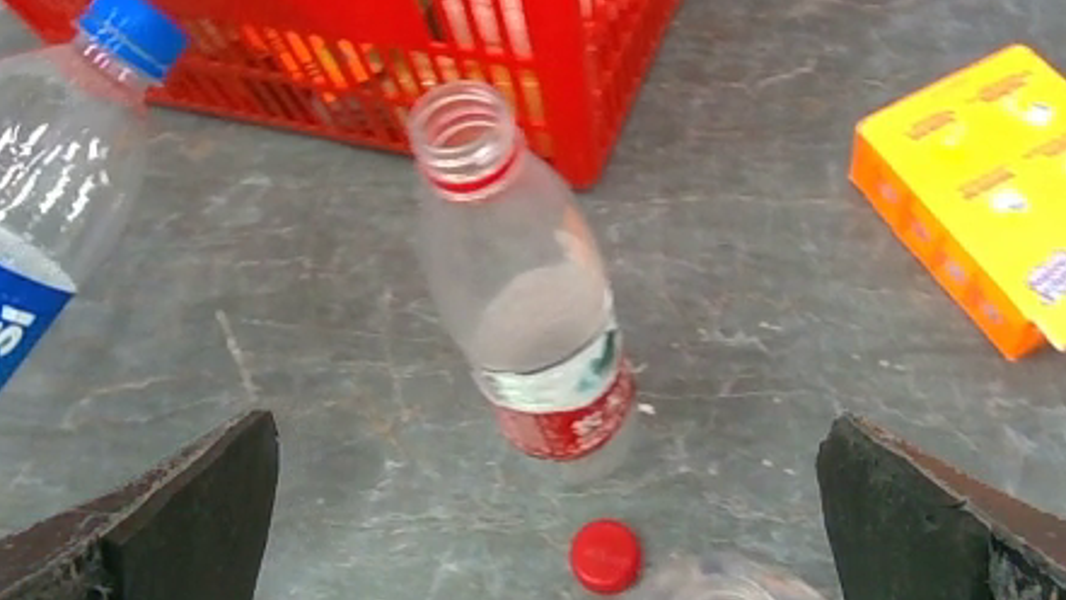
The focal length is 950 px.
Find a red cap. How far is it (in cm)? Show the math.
Pixel: (603, 555)
Edges: (606, 521), (606, 593)
Apparent size = 593 - 521 = 72 px
Physical size ≈ 3.2 cm
Depth = focal length · physical size / apparent size = 950 · 3.2 / 72 = 42.2 cm
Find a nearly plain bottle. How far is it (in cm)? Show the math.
Pixel: (511, 257)
Edges: (443, 314), (596, 246)
Apparent size = √((596 - 443)² + (314 - 246)²) = 167 px
Physical size ≈ 5.7 cm
Depth = focal length · physical size / apparent size = 950 · 5.7 / 167 = 32.4 cm
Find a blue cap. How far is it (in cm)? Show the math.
Pixel: (119, 18)
Edges: (116, 54), (153, 6)
Apparent size = √((153 - 116)² + (54 - 6)²) = 61 px
Physical size ≈ 1.9 cm
Depth = focal length · physical size / apparent size = 950 · 1.9 / 61 = 29.6 cm
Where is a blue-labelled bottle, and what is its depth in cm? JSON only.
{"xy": [1, 197], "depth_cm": 29.2}
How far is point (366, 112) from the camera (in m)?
0.537
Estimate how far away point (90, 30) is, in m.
0.300
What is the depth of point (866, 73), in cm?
55.5
